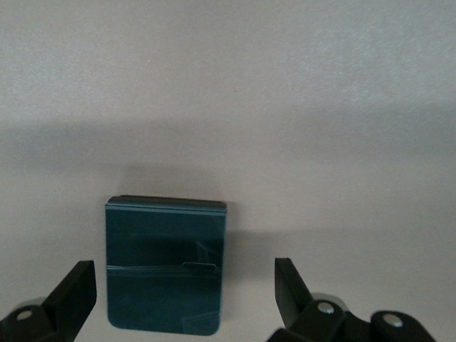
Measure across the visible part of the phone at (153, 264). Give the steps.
True size ≈ 6.9 cm
Edge pixels: (105, 262), (223, 269)
Size in pixels = √((223 - 105)² + (269 - 262)²) = 118 px
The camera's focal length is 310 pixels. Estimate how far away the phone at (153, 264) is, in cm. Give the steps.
Distance = focal length · true size / size in pixels = 310 · 6.9 / 118 = 18.1 cm
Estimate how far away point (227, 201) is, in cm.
18.8
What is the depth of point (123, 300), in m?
0.183
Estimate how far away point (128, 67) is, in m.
0.178
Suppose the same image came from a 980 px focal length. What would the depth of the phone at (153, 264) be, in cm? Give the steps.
Distance = focal length · true size / size in pixels = 980 · 6.9 / 118 = 57.3 cm
